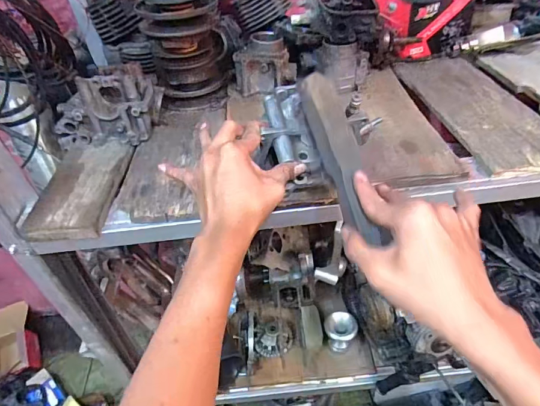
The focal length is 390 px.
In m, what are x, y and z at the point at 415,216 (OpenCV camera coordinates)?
(0.106, 0.010, 0.286)

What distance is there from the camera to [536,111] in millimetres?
652

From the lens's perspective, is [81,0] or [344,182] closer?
[344,182]

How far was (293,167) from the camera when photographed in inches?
17.00

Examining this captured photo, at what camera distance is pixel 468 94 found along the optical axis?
2.342ft

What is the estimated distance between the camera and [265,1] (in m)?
0.774

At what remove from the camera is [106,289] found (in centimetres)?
81.8

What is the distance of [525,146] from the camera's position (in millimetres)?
578

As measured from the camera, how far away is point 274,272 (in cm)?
94.4

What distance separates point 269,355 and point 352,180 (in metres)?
0.723

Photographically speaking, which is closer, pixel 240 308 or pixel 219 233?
pixel 219 233

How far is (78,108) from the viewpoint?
0.631 meters

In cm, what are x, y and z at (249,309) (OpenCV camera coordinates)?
(-5.5, 28.9, 106.2)

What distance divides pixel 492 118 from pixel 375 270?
0.487 m

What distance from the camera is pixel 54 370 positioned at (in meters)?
1.472

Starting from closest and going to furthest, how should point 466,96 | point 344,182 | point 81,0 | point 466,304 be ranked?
point 466,304 → point 344,182 → point 466,96 → point 81,0

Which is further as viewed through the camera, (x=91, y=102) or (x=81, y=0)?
(x=81, y=0)

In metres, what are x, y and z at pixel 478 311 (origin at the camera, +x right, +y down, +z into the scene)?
(0.141, 0.073, 0.266)

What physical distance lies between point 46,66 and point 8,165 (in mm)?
170

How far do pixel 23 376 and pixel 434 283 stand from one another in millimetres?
1634

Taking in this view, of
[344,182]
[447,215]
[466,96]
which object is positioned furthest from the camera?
[466,96]

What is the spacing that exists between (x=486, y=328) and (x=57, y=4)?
1.014 m

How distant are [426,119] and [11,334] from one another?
5.178ft
